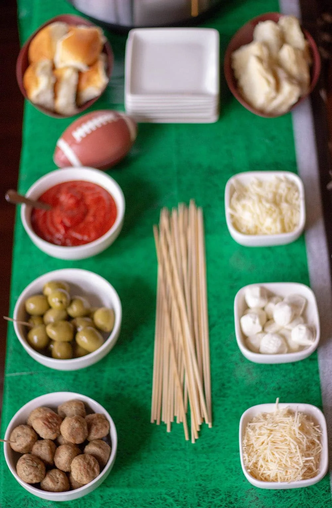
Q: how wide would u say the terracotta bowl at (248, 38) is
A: approx. 127 millimeters
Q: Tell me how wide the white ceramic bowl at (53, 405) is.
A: approx. 120 millimeters
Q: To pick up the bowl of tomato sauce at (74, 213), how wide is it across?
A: approx. 126 millimeters
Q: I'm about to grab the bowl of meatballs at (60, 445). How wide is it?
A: approx. 117 millimeters
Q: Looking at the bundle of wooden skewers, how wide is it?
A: approx. 59 millimeters
